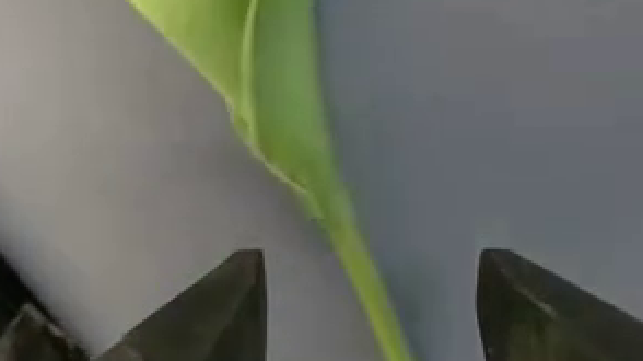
(1) Is the spot at x=110, y=215 in excess of 9 centimetres from the lens? Yes or no?
Solution: Yes.
(2) Could you check if the spot at x=230, y=152 is closer to the camera than 21 centimetres? Yes or no?
Solution: Yes.
(3) I want to know how far the spot at x=302, y=97 is from the camera. Tell me briefly.
Solution: Somewhere near 10.3 centimetres.
(4) Quick check: how far is the spot at x=206, y=357 from the spot at x=230, y=152? Tell me briefly.
Solution: That's roughly 4.5 centimetres.
(5) For the log: distance between the spot at x=320, y=66 and the spot at x=480, y=292? Tell me briefly.
Solution: About 4.1 centimetres, straight-line.
